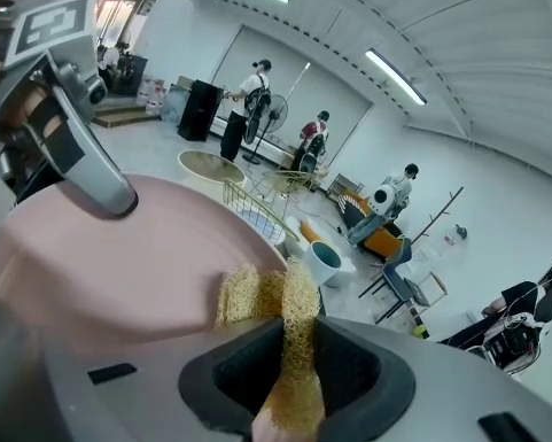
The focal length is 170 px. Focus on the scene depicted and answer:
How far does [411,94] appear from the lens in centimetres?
181.6

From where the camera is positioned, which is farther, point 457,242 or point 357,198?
point 357,198

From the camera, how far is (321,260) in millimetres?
383

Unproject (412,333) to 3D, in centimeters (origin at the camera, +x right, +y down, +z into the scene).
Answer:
(162.1, 136.8, 146.2)

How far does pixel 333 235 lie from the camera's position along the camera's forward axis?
2.565 meters

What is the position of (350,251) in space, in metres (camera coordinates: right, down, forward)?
(1.103, 0.459, 2.393)

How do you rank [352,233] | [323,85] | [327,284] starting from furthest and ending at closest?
1. [323,85]
2. [352,233]
3. [327,284]

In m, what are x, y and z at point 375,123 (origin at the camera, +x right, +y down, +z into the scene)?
(2.274, -2.357, 3.402)

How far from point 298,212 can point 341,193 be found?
2.006 metres

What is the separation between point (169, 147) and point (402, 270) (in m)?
3.868

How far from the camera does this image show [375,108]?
10.588ft

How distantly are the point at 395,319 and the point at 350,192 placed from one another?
2948mm

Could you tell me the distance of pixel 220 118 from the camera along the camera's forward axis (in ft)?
11.562

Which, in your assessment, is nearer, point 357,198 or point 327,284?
point 327,284

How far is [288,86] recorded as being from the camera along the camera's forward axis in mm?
3251

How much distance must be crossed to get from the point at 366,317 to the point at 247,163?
317.9cm

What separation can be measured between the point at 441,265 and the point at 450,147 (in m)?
2.189

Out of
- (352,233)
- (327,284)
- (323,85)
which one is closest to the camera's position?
(327,284)

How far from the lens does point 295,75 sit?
3110 millimetres

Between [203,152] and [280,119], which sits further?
[280,119]

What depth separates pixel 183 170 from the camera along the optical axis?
1286mm

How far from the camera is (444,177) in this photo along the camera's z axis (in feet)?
6.817

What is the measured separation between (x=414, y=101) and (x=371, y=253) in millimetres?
3160
